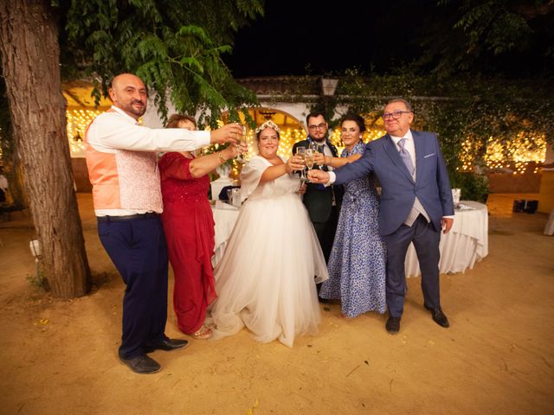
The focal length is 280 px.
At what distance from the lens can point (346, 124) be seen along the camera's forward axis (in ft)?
9.26

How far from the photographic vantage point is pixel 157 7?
123 inches

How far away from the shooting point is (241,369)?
87.2 inches

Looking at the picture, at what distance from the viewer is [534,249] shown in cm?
508

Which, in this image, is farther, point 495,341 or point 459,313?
point 459,313

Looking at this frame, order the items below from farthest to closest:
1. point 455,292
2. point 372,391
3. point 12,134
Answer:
1. point 12,134
2. point 455,292
3. point 372,391

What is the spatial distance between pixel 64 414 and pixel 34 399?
327 mm

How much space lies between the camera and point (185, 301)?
8.55 ft

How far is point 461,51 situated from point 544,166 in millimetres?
4170

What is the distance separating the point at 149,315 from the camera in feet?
7.09

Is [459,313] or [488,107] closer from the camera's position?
[459,313]

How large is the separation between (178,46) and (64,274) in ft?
9.39

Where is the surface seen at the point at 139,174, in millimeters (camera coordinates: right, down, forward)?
(-943, -229, 1956)

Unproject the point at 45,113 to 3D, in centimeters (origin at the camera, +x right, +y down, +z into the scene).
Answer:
(-243, -98, 298)

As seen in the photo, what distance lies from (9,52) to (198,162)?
99.8 inches

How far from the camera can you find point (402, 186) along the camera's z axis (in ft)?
8.11

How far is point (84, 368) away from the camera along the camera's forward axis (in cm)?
227

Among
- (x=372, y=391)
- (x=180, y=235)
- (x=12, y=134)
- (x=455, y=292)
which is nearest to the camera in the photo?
(x=372, y=391)

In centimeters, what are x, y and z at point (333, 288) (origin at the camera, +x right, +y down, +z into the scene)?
(61, 87, 307)

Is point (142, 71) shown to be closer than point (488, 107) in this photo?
Yes

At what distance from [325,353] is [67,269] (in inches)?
120

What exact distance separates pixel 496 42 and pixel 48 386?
31.1 ft

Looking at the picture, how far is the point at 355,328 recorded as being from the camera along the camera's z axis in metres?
2.77
